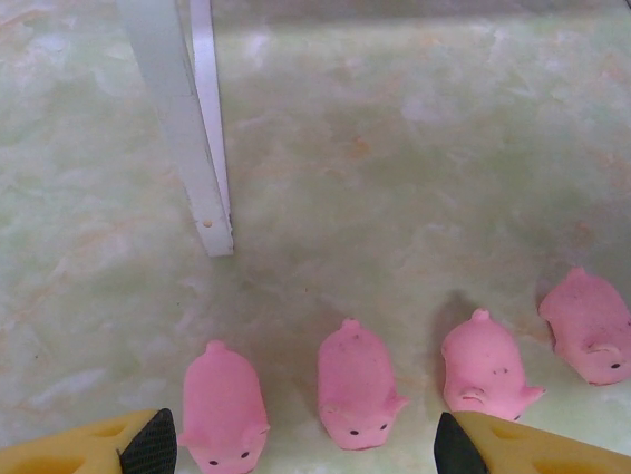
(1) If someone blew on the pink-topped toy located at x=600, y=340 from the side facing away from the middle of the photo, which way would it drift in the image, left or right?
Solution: left
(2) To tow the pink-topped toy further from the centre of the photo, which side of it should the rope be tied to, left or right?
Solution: right
